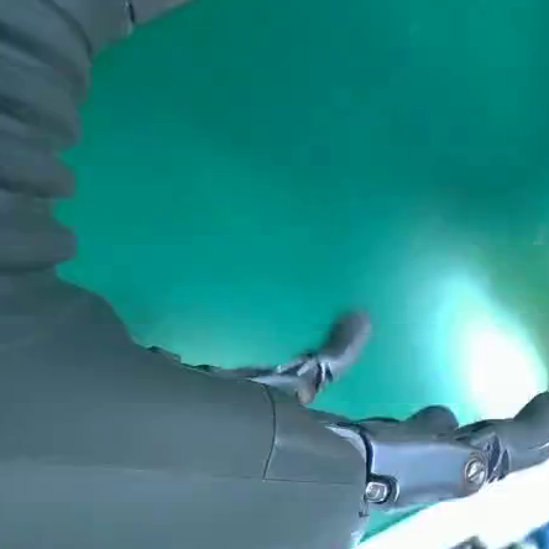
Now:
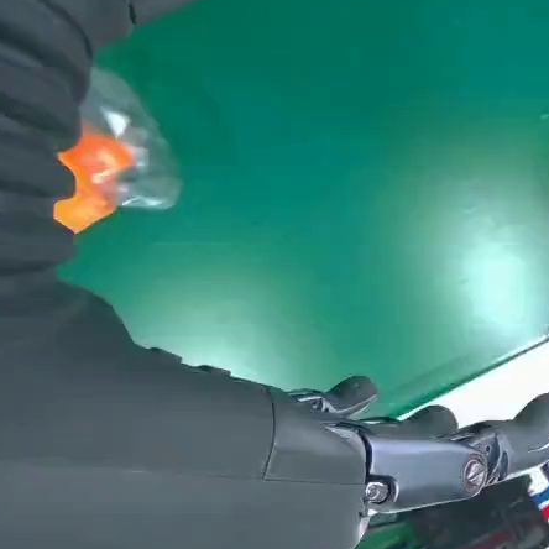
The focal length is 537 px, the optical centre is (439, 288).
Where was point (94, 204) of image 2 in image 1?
hidden
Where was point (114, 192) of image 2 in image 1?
hidden
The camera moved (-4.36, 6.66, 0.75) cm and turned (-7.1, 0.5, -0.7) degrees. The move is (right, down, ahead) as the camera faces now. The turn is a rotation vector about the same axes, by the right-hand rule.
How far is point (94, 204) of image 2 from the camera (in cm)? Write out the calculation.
Same point in image 1: hidden, so can't triangulate
Estimated depth ≈ 22.7 cm
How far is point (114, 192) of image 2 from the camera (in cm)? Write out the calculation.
Same point in image 1: hidden, so can't triangulate
Estimated depth ≈ 22.7 cm
